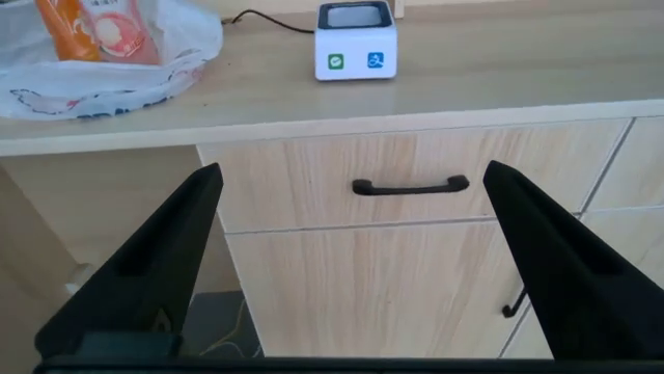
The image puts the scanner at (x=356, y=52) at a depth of 39.2 centimetres.
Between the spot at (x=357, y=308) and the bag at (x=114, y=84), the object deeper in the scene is the spot at (x=357, y=308).
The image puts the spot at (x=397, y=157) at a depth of 38.1 centimetres.
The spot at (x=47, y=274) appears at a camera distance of 103.5 centimetres.
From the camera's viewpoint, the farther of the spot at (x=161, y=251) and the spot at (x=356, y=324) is the spot at (x=356, y=324).
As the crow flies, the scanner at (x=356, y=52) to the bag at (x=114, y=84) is 27.0 centimetres.
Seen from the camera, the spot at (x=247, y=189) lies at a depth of 39.6 centimetres.
